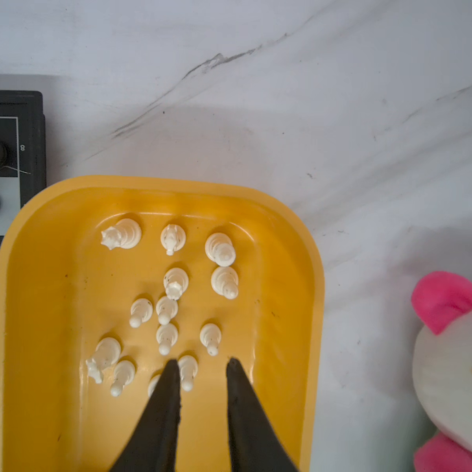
lateral correction for the white chessmen at pixel (106, 354) ... 6.4 centimetres to the left
lateral correction for the yellow tray at pixel (70, 286) ... 8.9 centimetres to the left
depth reading for the yellow tray at pixel (70, 286) ... 18.5 centimetres
